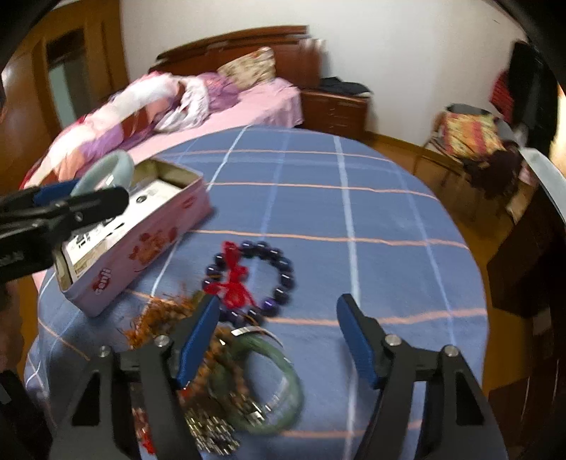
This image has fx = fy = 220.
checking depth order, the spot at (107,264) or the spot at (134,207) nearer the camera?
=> the spot at (107,264)
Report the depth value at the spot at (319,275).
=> 7.5in
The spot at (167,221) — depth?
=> 8.0in
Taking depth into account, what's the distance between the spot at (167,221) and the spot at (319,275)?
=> 6.3in
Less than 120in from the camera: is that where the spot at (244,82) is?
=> yes
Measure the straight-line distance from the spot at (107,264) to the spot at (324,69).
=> 83.8in
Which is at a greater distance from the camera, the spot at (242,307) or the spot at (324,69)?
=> the spot at (324,69)
